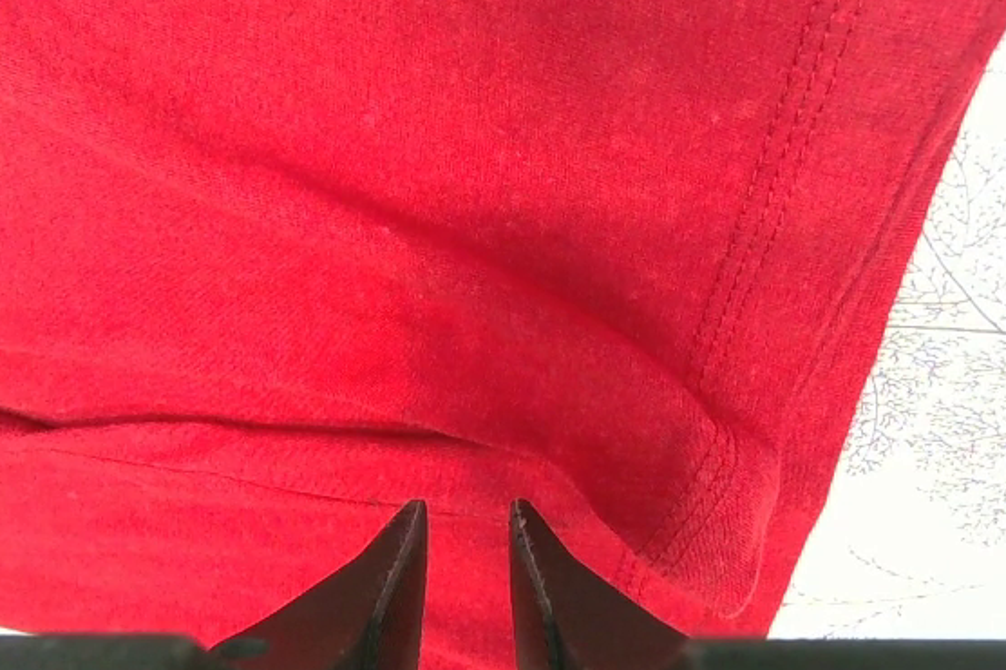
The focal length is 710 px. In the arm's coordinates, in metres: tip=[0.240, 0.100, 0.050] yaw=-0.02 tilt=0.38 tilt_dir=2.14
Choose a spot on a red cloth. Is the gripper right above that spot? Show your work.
Red cloth: pixel (268, 261)
Going straight down, the gripper lands at: (495, 436)
Offset right in the image: about -0.057 m
Offset up in the image: about 0.038 m
Image right, in the arm's axes = (cos(yaw), sin(yaw)) = (cos(-0.02), sin(-0.02)) = (1.000, -0.020)
Image up, in the arm's axes = (-sin(yaw), cos(yaw)) = (0.020, 1.000)
Move = offset right * image right + offset up * image up = -0.057 * (1.000, -0.020) + 0.038 * (0.020, 1.000) = (-0.056, 0.039) m
Goal = tip + move = (0.240, 0.100) + (-0.056, 0.039) = (0.184, 0.139) m
Distance to move = sqrt((-0.056)^2 + 0.039^2) = 0.068 m
Lined up (within 0.02 m)? 0.068 >= 0.02, so no
